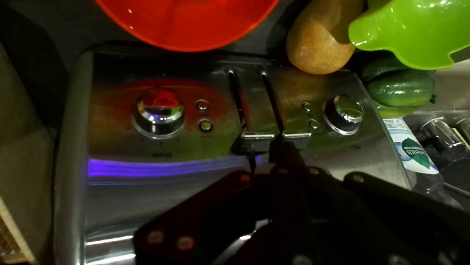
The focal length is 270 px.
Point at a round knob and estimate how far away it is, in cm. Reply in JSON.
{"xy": [343, 111], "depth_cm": 23.6}
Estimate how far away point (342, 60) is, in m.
0.243
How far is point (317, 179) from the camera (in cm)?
12.1
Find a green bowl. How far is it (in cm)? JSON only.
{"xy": [418, 28], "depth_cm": 24.3}
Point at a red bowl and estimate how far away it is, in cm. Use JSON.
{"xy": [180, 25], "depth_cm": 21.4}
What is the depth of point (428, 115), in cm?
50.2
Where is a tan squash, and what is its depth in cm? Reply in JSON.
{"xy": [318, 46], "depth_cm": 23.3}
